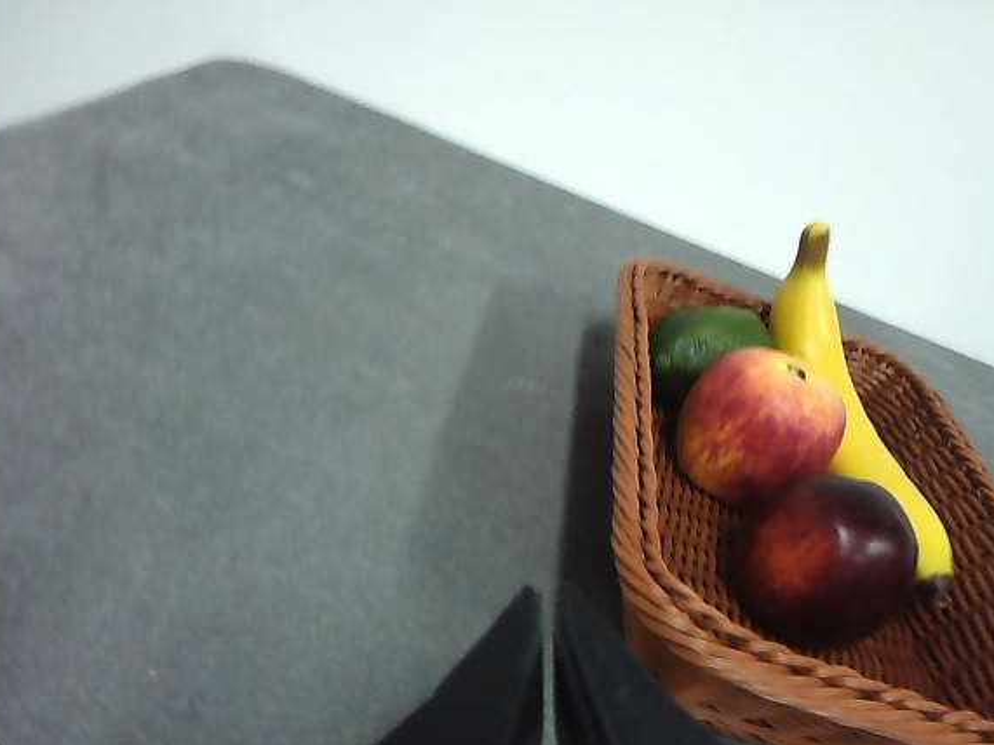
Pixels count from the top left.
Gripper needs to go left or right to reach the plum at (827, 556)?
right

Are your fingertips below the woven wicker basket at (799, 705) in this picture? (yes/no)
no

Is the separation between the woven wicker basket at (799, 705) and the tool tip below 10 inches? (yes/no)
yes

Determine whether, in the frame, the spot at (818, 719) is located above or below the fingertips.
below

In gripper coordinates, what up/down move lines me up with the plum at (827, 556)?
2.9 inches down

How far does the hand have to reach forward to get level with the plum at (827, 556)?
5.5 inches

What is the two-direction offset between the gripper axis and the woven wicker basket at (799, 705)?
2.7 inches to the right, then 3.2 inches down

